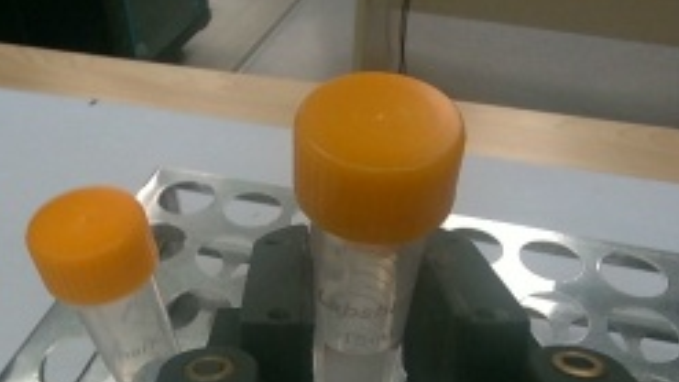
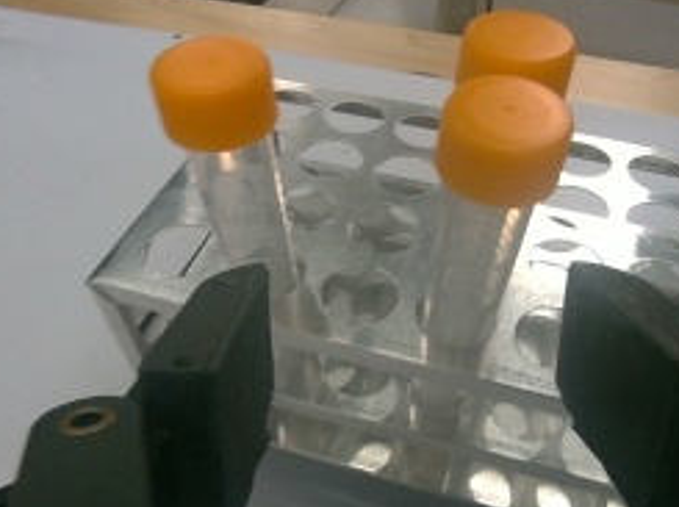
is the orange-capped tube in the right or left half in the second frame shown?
right
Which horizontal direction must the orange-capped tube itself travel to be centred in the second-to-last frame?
right
